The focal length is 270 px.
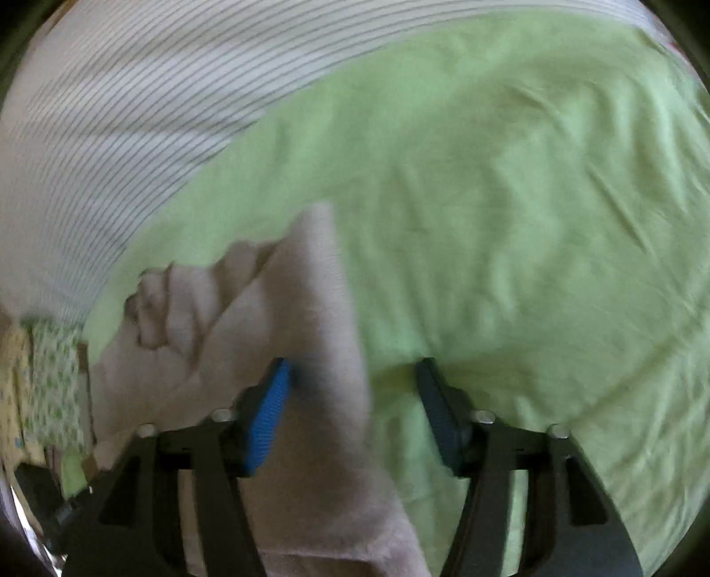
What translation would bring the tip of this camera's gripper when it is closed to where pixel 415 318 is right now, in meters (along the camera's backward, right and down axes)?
(-0.003, 0.029, -0.027)

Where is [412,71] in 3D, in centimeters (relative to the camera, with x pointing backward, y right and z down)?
(-16.5, 4.9, -18.7)

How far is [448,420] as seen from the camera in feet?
0.24

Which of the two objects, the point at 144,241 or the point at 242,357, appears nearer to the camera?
the point at 242,357

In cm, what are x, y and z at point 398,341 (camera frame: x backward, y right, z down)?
(-13.3, 2.2, 2.1)

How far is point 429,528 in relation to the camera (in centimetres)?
9.5

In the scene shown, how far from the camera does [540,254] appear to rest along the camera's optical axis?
110mm

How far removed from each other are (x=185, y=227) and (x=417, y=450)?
1.018 feet

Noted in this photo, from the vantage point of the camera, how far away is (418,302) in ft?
0.44

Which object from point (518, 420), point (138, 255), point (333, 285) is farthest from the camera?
point (138, 255)

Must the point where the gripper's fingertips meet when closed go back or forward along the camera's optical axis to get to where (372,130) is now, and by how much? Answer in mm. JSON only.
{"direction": "forward", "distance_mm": 44}

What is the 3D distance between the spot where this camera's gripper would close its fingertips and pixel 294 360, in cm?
3.1

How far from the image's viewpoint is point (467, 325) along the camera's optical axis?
0.394 feet

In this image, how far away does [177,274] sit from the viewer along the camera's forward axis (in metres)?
0.19

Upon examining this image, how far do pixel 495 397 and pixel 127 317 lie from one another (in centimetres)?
38.7

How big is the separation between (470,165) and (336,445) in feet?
0.55

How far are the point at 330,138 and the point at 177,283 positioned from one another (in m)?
0.17

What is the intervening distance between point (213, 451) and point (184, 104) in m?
0.25

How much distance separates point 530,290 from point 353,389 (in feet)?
0.31

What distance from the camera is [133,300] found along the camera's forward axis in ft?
0.81

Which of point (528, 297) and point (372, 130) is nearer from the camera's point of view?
point (528, 297)

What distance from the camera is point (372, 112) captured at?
0.17 meters

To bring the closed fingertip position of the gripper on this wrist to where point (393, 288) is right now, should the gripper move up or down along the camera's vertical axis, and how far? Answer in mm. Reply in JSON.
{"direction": "up", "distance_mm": 41}

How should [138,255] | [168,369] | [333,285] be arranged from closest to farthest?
[333,285]
[168,369]
[138,255]

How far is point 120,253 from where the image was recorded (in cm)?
28.4

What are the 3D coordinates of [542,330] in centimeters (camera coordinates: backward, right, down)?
(-10.3, 8.6, 1.5)

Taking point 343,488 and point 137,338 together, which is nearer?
point 343,488
